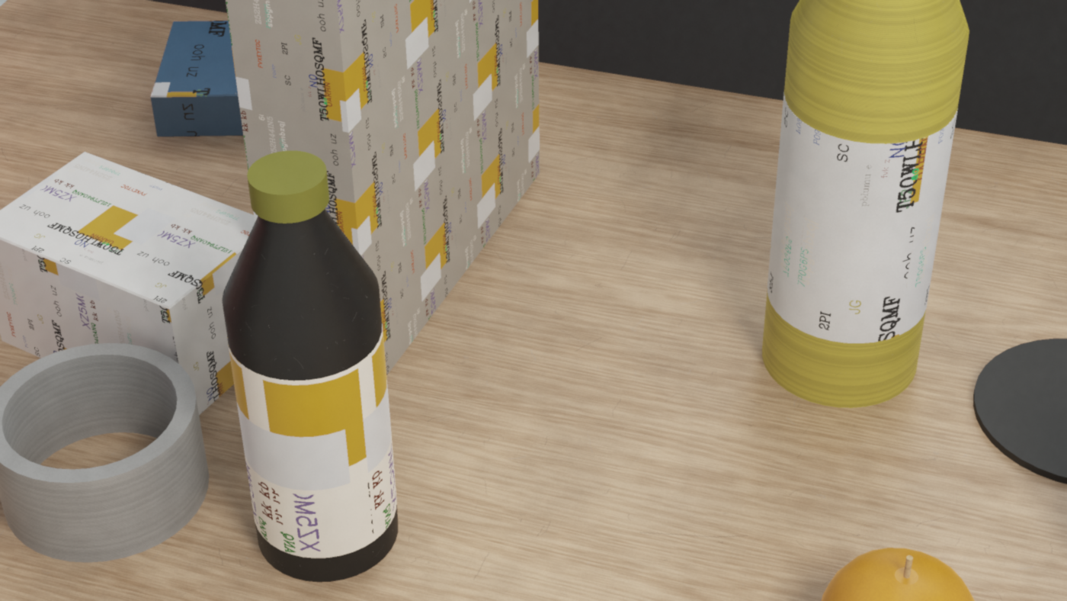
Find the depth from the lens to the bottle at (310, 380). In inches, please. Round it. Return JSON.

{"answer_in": 28}

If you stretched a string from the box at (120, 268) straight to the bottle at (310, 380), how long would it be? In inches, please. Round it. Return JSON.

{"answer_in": 7}

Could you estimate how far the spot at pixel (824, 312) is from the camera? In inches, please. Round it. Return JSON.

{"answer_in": 33}

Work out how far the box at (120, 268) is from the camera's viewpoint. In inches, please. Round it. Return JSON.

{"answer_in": 33}

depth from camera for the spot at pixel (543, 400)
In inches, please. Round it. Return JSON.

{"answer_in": 34}

